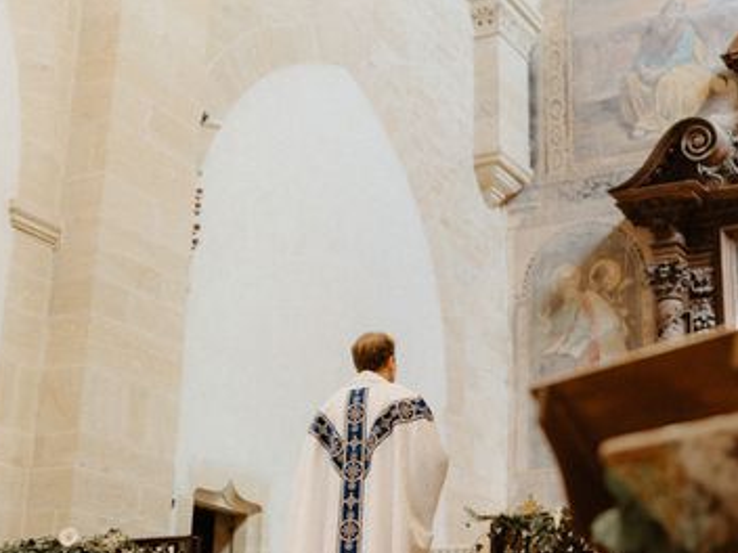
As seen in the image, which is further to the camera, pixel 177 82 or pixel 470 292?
pixel 470 292

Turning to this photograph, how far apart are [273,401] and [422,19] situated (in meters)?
5.26

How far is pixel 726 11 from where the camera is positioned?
1543cm

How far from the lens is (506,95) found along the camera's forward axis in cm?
1591

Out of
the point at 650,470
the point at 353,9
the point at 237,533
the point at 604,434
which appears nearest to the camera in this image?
the point at 650,470

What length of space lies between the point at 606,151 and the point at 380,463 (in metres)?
10.0

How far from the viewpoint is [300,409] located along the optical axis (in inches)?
469

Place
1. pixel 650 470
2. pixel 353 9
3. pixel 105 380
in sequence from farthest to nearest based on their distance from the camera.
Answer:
1. pixel 353 9
2. pixel 105 380
3. pixel 650 470

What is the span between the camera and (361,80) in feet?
44.5

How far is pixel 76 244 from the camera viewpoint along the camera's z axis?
9611 mm

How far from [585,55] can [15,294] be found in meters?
8.90

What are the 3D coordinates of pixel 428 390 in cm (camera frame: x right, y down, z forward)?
(60, 114, 1400)

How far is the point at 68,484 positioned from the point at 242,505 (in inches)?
91.7

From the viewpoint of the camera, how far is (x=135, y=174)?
9974 millimetres

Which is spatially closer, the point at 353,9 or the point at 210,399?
the point at 210,399

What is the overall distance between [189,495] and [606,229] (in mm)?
6652

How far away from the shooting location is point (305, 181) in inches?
490

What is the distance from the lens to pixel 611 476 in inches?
88.1

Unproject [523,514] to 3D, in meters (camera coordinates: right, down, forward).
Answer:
(0.72, 1.11, 6.57)

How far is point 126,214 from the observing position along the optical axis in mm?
9837

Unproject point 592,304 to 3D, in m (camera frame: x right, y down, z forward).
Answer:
(2.43, 0.31, 15.25)

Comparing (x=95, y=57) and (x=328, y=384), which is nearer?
(x=95, y=57)

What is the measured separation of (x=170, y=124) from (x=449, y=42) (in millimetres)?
5853
